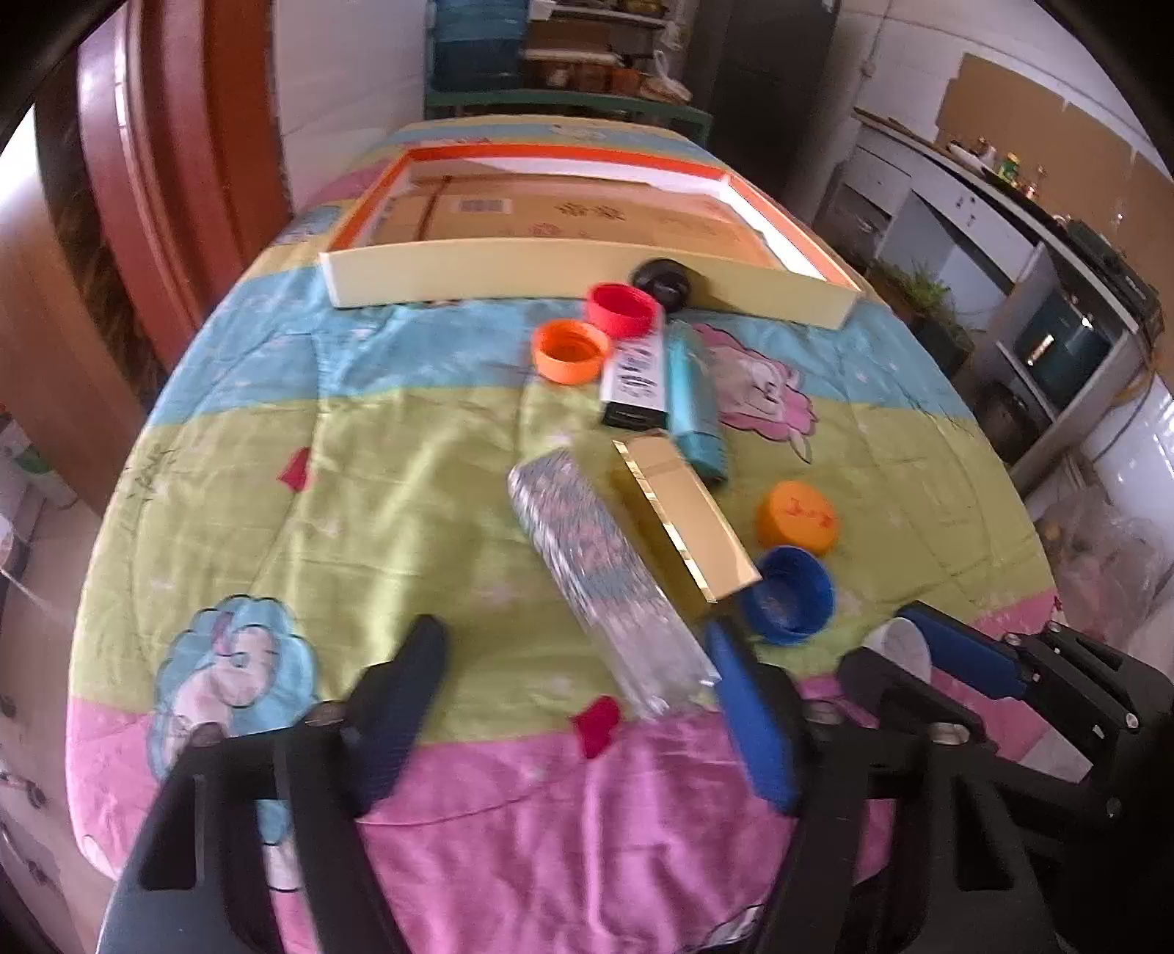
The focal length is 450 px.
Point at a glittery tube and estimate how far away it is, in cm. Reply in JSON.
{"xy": [608, 579], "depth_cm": 11.6}
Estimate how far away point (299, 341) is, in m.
0.18
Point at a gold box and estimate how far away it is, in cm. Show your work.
Pixel: (686, 514)
Opposite edges: (643, 538), (710, 495)
Size in pixels = sqrt((710 - 643)^2 + (538 - 495)^2) = 80 px
True size: about 2.4 cm
Distance from the camera = focal length * true size / size in pixels = 450 * 2.4 / 80 = 13.5 cm
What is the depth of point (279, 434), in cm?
14.7
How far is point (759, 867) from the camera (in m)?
0.09
